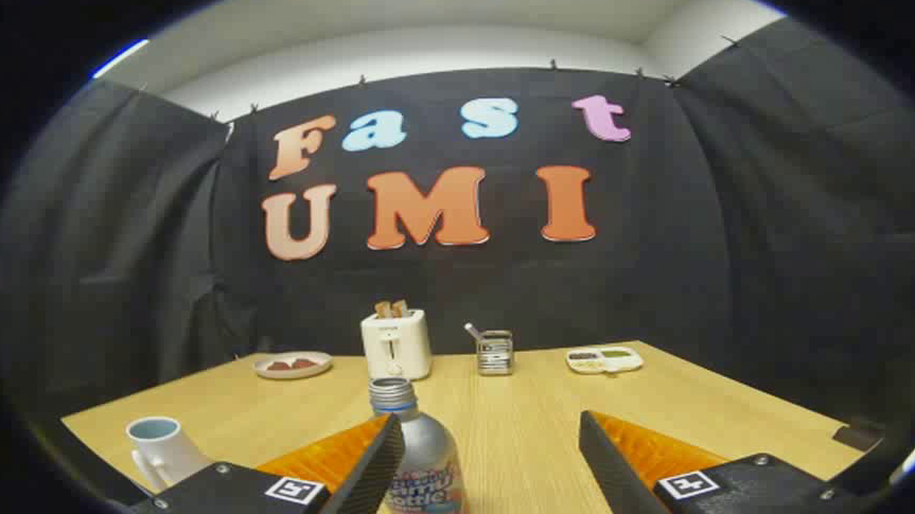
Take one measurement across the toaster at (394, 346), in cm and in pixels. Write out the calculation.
Actual span: about 13.4 cm
Edge pixels: (364, 350), (429, 342)
Span in pixels = sqrt((429 - 364)^2 + (350 - 342)^2) = 65 px
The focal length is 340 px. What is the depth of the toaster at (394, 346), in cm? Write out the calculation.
Depth = focal length * actual span / span in pixels = 340 * 13.4 / 65 = 70.1 cm
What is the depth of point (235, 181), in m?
0.94
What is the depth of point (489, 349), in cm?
68.2
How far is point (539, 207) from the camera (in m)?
0.89
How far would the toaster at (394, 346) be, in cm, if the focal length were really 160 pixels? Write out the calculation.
Depth = focal length * actual span / span in pixels = 160 * 13.4 / 65 = 33.0 cm
